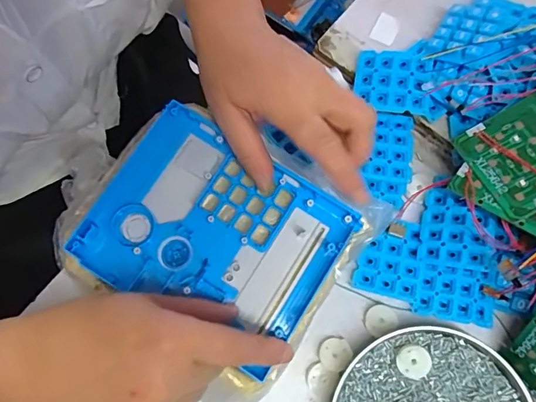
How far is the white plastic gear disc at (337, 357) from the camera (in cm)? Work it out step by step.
Edge pixels: (336, 337), (336, 373)
Actual size ≈ 2.6 cm
Apparent size = 373 - 337 = 36 px
Focal length ≈ 450 px
Depth = focal length · actual size / apparent size = 450 · 2.6 / 36 = 32.5 cm
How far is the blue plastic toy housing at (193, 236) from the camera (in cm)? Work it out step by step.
Edge pixels: (102, 179), (322, 299)
Actual size ≈ 17.8 cm
Apparent size = √((322 - 102)² + (299 - 179)²) = 251 px
Depth = focal length · actual size / apparent size = 450 · 17.8 / 251 = 31.9 cm
